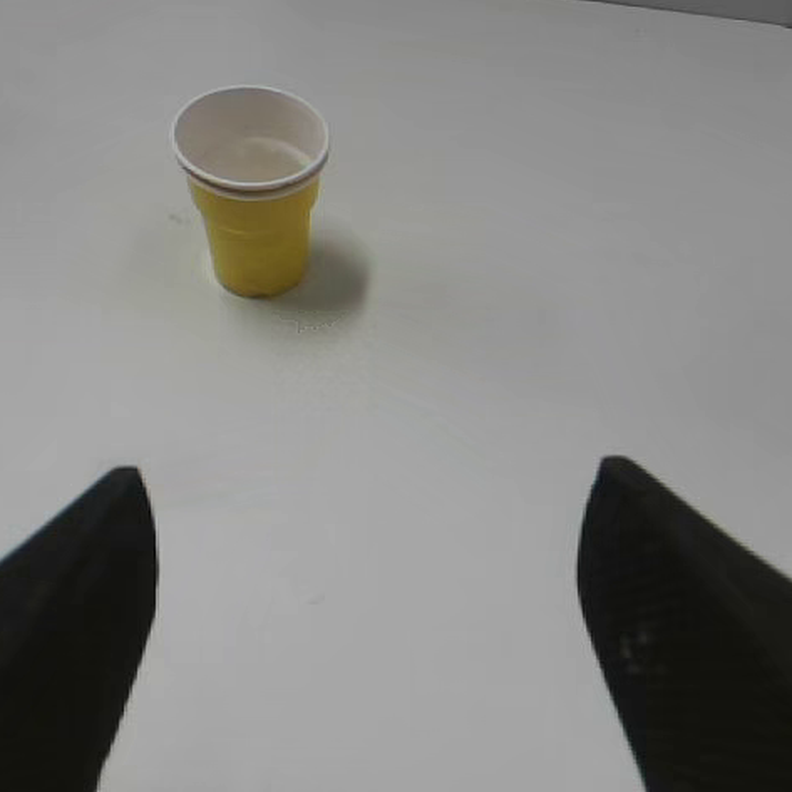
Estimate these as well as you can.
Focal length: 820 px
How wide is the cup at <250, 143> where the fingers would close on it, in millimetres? around 57 millimetres
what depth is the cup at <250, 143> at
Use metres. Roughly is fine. around 0.40 metres
